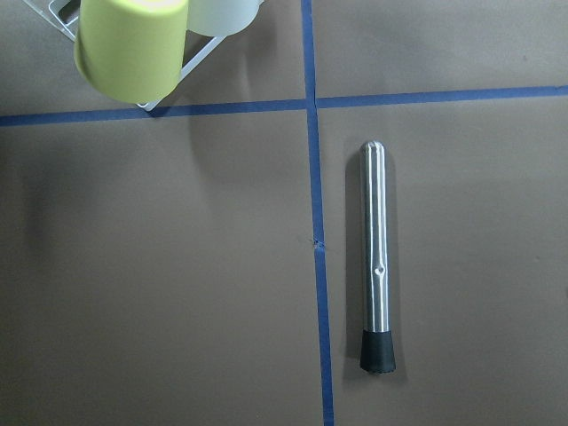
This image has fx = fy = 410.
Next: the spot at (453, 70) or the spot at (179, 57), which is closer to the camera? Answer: the spot at (179, 57)
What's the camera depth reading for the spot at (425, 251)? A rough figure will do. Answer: approximately 39 centimeters
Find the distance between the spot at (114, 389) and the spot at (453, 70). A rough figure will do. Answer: approximately 44 centimeters
